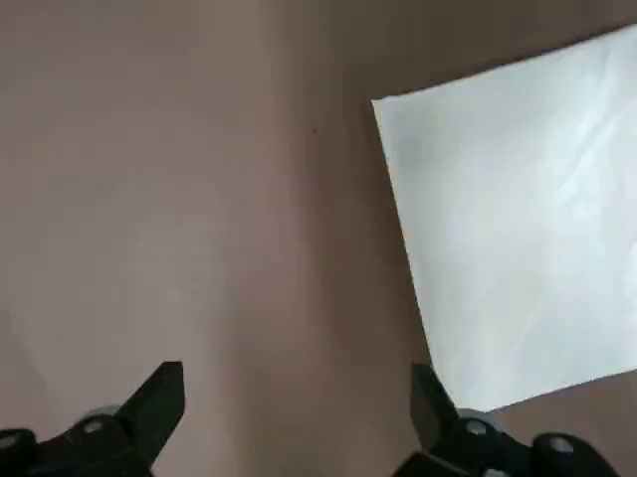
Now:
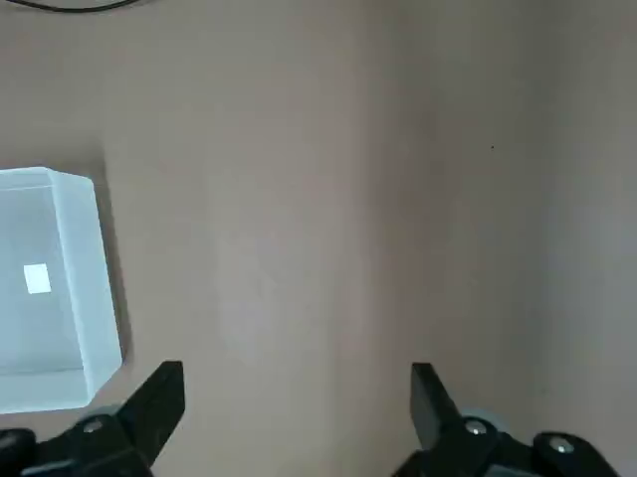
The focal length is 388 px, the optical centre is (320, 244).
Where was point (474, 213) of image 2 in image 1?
[312, 218]
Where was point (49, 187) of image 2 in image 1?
out of view
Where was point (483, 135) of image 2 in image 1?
[304, 125]
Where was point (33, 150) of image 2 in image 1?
out of view
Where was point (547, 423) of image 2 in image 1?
hidden
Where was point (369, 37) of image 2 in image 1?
[133, 21]
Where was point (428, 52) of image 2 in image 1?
[213, 30]
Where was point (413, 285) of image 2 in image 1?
[260, 311]
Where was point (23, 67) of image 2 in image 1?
out of view
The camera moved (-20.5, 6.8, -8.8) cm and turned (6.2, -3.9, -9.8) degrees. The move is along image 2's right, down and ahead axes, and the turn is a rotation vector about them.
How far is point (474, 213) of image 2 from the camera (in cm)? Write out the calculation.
Match in image 1: (312, 218)
Lens distortion: small
With the camera's turn undone = (312, 218) rotated by (-6.2, 3.9, 9.8) degrees = (339, 261)
Parallax in x = 339 − 474 = -135 px
Pixels from centre = 339 − 320 = 19 px
Depth = (focal length × move right − pixels from centre × move ahead) ÷ parallax = (388 × (-20.5) − 19 × (-8.8)) ÷ (-135) = (-7954 − (-167.2)) ÷ (-135) = -7786.8 ÷ (-135) = 57.7 cm
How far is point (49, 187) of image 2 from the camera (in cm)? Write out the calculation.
Match in image 1: out of view, so can't triangulate
Depth by eye ≈ 57.3 cm
